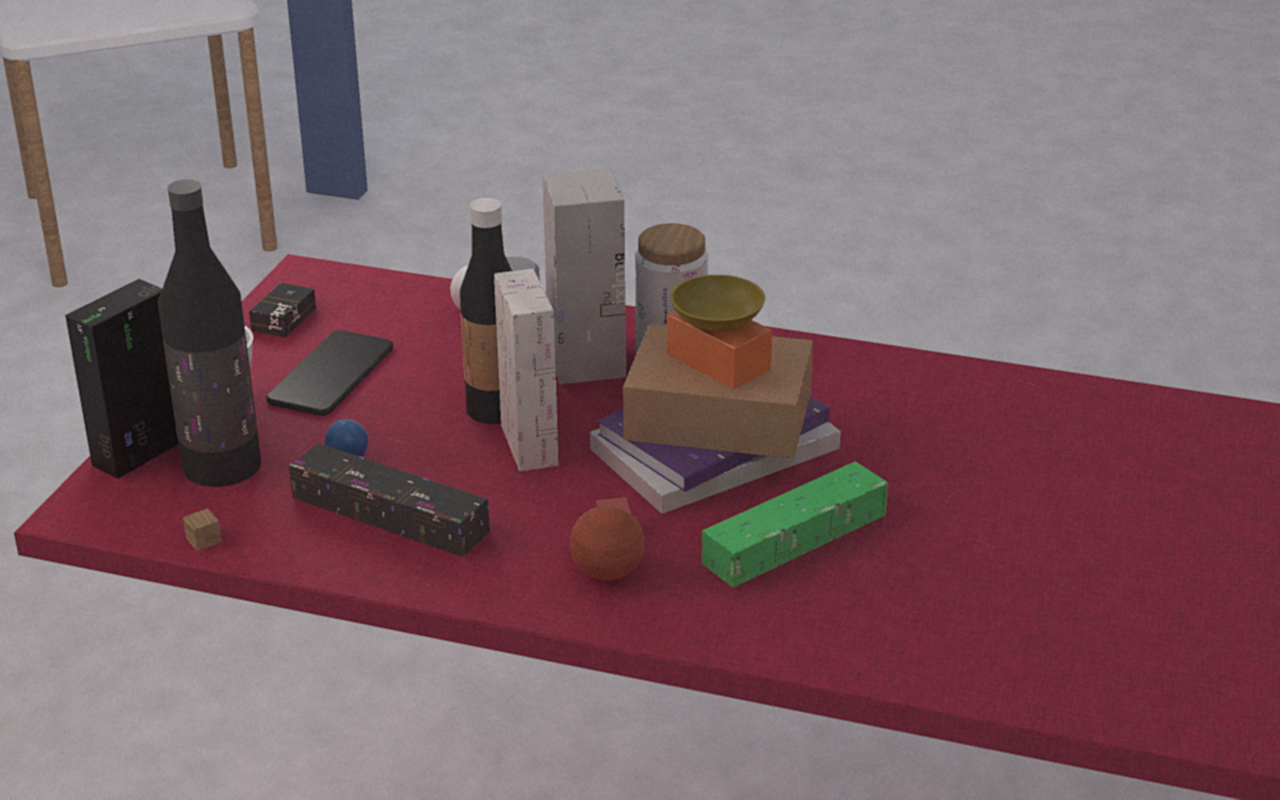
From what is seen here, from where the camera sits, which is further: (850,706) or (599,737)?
(599,737)

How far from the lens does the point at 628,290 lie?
3602 mm

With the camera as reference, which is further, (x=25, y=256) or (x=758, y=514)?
(x=25, y=256)

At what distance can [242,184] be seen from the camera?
3.973m

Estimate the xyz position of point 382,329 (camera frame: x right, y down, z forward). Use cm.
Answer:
(-28.0, -7.7, 220.5)

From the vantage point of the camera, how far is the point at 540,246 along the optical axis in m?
3.746

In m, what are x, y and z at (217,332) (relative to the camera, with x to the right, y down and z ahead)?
(-0.389, -0.062, 1.865)

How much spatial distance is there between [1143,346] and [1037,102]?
40.15 inches

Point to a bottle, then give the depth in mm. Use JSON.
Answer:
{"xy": [206, 353], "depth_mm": 1871}

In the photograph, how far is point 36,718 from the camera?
2633 mm

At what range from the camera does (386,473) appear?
1.899 meters

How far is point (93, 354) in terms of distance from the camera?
1.888 metres

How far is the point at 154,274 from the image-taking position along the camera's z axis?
366.0 centimetres

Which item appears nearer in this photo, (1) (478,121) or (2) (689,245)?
(2) (689,245)

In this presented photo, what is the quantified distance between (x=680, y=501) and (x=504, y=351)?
224 millimetres

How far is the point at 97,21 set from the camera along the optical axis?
3.465m

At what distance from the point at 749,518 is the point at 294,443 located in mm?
481

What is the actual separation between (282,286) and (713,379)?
1.865ft
